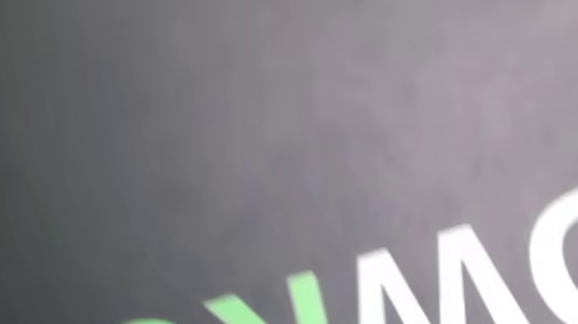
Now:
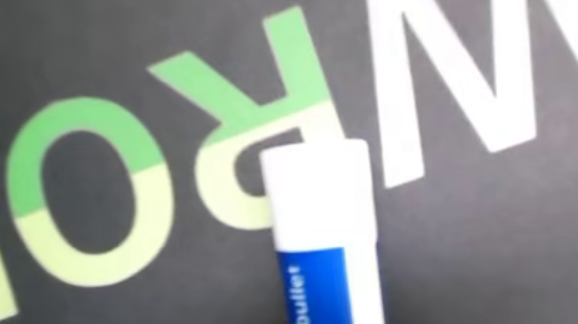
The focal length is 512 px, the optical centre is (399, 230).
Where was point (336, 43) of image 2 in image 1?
[335, 298]
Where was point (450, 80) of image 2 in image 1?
out of view
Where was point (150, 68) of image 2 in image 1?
[204, 303]
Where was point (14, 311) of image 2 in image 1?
out of view
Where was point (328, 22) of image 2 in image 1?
[331, 284]
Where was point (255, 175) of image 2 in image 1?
out of view
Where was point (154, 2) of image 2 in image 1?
[215, 260]
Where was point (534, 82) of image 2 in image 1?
out of view
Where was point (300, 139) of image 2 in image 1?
out of view
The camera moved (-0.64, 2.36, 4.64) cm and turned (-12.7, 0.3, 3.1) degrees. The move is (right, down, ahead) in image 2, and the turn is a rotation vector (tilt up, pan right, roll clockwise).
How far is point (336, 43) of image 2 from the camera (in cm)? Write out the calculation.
In image 1: (335, 298)
Lens distortion: small
Corrected for the turn = (335, 298) rotated by (12.7, -0.3, -3.1) degrees = (333, 187)
Parallax in y = 187 − 43 = 144 px
Pixels from centre = 187 − 230 = -43 px
Depth = (focal length × move down − pixels from centre × move ahead) / parallax = (512 × 2.36 − (-43) × 4.64) / 144 = (1208.32 − (-199.52)) / 144 = 1407.84 / 144 = 9.8 cm
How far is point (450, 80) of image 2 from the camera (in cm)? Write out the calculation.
In image 1: out of view, so can't triangulate
Depth ≈ 9.5 cm
